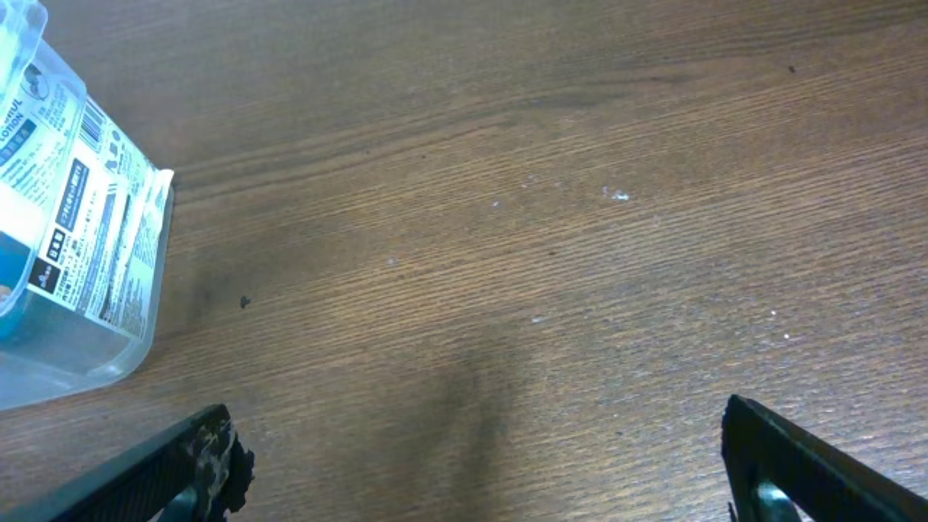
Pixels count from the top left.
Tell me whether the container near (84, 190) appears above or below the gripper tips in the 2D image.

Above

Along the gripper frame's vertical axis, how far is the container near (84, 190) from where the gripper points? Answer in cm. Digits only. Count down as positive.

-2.1

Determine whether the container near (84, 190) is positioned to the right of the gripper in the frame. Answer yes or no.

No

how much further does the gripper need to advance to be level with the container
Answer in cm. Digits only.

10.0

